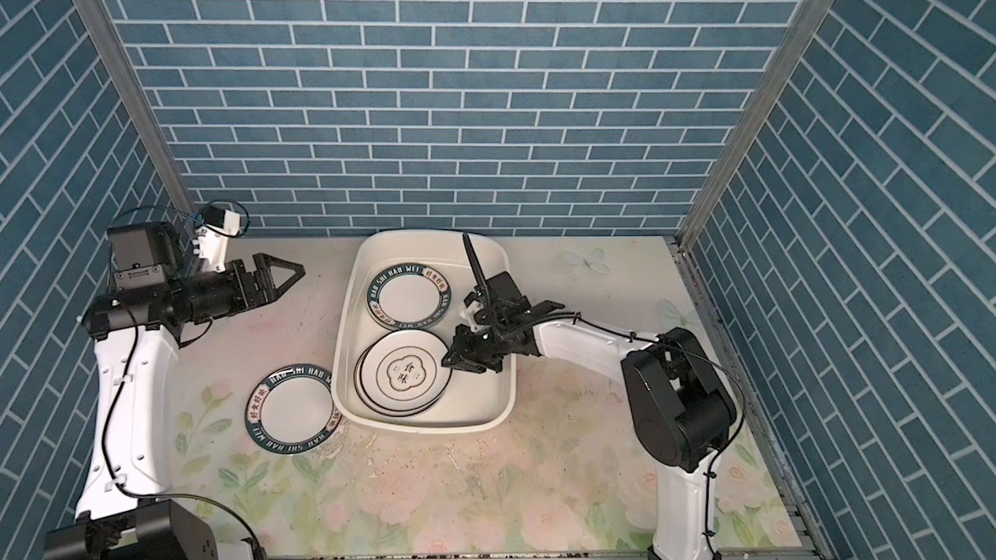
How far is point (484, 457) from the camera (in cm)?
89.4
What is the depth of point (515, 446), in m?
0.912
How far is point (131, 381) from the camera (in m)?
0.465
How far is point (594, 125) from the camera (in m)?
1.034
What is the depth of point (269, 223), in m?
1.246
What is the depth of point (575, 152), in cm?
108.5
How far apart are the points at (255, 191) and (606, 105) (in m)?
0.780
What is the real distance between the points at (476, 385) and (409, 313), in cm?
20.9
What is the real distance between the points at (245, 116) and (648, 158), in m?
0.852
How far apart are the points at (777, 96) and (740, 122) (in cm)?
7.9
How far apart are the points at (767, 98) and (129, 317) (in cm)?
112.2
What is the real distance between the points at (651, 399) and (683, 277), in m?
0.778
